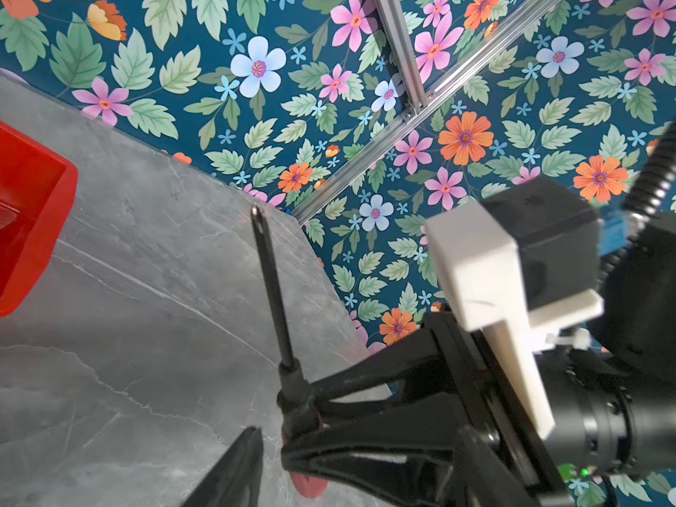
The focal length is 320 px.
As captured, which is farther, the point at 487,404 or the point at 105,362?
the point at 105,362

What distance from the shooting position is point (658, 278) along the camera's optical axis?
12.3 cm

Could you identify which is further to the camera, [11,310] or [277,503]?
[277,503]

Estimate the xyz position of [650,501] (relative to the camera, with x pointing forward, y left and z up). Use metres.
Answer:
(0.480, -0.520, -0.385)

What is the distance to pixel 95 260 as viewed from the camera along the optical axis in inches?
11.80

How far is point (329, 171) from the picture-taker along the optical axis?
79.1cm

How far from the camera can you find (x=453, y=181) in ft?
2.258

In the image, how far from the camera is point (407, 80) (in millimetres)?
627

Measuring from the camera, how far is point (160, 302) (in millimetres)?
326

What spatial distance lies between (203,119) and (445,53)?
0.485m

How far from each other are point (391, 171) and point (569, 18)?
45.8 cm

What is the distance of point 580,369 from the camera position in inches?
5.72

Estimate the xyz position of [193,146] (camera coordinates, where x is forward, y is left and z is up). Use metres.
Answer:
(0.557, 0.235, 0.165)

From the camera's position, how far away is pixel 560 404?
0.431 feet

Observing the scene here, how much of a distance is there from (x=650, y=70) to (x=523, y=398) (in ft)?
2.527

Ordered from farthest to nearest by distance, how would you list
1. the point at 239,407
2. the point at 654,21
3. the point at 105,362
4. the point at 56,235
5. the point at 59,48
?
1. the point at 654,21
2. the point at 59,48
3. the point at 239,407
4. the point at 105,362
5. the point at 56,235

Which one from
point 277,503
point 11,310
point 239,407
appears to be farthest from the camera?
point 239,407

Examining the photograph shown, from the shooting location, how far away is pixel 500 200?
4.11 inches

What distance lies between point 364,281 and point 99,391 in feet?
1.880

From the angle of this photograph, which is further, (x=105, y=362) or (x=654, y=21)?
(x=654, y=21)

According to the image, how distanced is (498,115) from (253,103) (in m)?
0.496

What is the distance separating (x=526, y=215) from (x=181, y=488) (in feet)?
0.917

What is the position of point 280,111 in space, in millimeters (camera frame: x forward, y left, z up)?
(586, 99, 236)
